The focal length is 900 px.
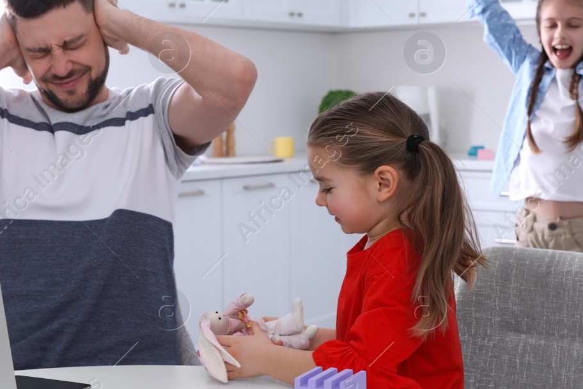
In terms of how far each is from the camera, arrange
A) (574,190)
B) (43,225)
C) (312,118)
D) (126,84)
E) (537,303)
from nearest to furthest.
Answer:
(537,303) → (43,225) → (574,190) → (126,84) → (312,118)

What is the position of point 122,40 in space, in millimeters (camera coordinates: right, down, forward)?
(-316, -287, 1678)

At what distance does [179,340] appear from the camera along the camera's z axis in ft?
5.50

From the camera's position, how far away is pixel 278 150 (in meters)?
4.26

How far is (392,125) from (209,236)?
2268 millimetres

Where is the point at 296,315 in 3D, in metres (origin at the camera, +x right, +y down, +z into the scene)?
(0.01, 0.18, 1.34)

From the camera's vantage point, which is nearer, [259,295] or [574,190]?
[574,190]

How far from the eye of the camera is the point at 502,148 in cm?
292

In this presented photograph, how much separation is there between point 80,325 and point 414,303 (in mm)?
673

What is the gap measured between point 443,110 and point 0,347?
3758 mm

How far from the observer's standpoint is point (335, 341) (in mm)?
1224

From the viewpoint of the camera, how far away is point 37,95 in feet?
5.80

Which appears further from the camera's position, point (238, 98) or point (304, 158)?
point (304, 158)

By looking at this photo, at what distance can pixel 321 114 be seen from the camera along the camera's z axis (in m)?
1.43

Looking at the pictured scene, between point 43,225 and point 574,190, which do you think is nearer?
point 43,225

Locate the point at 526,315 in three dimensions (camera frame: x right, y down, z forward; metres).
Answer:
(0.36, 0.19, 1.39)

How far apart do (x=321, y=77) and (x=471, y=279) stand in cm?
352

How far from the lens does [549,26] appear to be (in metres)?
2.70

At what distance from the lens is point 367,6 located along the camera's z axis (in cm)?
440

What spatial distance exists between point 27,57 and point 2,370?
88 centimetres

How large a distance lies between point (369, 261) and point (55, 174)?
67cm

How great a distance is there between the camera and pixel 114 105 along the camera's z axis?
68.9 inches

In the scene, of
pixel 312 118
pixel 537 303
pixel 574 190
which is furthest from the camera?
pixel 312 118
